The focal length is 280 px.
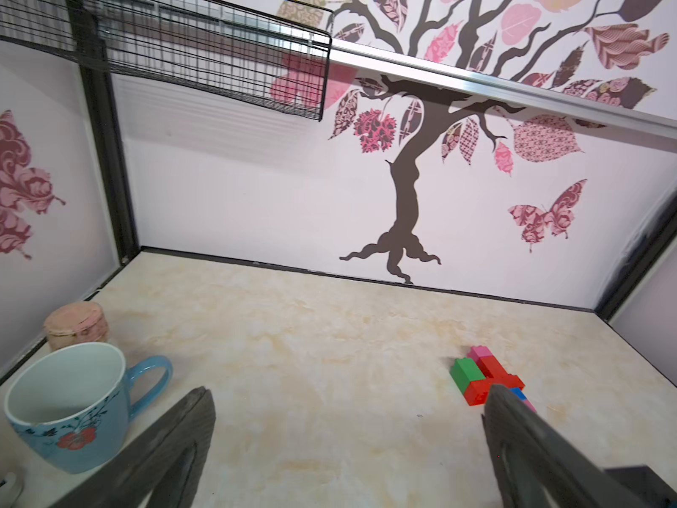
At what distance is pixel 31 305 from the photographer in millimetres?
437

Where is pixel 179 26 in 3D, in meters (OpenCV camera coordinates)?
(-0.247, -0.332, 0.435)

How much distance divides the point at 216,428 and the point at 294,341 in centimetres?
16.1

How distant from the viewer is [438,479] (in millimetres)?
354

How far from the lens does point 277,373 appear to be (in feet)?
1.416

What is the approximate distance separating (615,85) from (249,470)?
0.844 meters

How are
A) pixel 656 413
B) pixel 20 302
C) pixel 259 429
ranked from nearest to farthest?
1. pixel 259 429
2. pixel 20 302
3. pixel 656 413

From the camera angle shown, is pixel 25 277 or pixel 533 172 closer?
pixel 25 277

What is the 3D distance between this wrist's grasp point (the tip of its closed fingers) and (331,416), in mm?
337

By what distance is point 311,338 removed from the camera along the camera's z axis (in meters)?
0.496

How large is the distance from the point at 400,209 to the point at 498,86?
274 millimetres

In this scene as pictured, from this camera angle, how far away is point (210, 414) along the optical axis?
0.310 ft

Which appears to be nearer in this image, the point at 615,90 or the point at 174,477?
the point at 174,477

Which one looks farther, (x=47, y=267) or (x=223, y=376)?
(x=47, y=267)

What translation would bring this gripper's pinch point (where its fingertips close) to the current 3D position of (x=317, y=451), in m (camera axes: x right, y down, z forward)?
(-0.027, 0.178, 0.259)

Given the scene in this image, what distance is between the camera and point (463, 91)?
49.4cm

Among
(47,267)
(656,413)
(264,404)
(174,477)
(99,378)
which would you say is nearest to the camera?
(174,477)

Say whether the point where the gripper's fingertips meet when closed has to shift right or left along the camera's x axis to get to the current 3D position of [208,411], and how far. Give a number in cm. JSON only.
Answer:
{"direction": "left", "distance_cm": 4.3}

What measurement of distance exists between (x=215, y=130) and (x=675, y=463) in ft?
2.971

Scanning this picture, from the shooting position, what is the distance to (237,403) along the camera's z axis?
0.385 m

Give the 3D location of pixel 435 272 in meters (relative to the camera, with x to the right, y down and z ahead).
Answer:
(0.246, 0.042, 0.713)

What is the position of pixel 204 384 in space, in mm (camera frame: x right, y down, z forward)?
(-182, 166, 397)

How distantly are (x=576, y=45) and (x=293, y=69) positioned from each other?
19.93 inches

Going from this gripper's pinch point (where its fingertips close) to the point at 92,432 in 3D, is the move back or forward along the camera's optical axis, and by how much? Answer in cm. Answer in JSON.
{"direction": "forward", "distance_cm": 16.8}

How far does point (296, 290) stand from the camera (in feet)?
1.933

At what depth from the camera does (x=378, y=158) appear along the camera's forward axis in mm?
575

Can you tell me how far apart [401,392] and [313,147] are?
437mm
